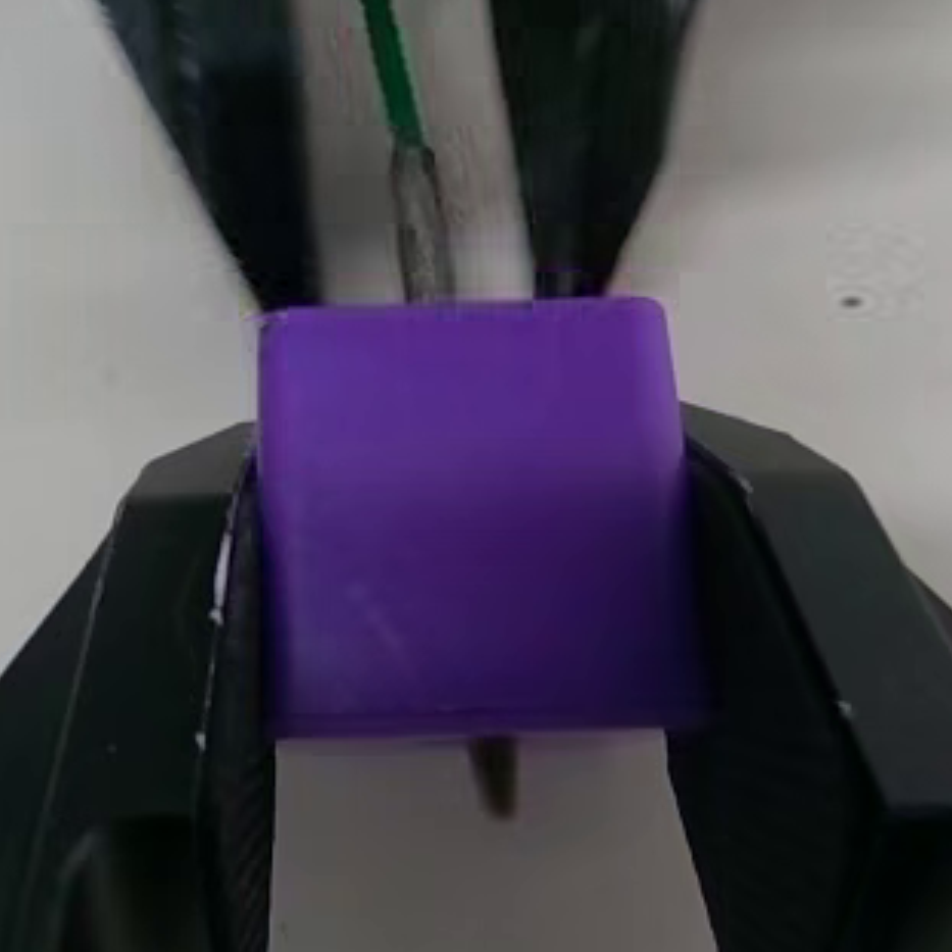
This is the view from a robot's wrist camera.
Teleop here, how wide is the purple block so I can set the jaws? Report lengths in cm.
In reality, the purple block is 2.8 cm wide.
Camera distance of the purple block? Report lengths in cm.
The picture puts the purple block at a depth of 7.9 cm.
